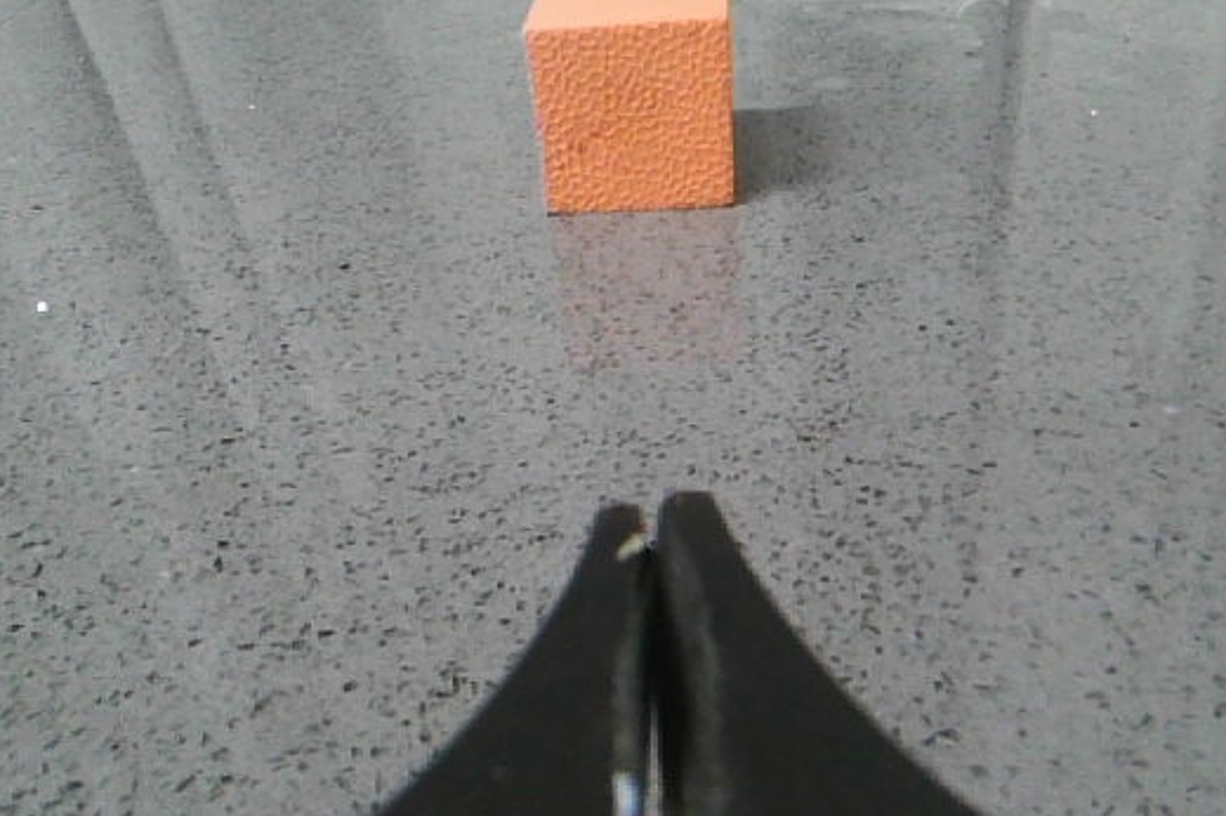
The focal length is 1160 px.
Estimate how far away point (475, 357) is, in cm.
28.9
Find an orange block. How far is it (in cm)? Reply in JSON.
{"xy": [630, 86], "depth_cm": 33.8}
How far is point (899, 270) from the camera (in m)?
0.31
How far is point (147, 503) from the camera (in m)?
0.25
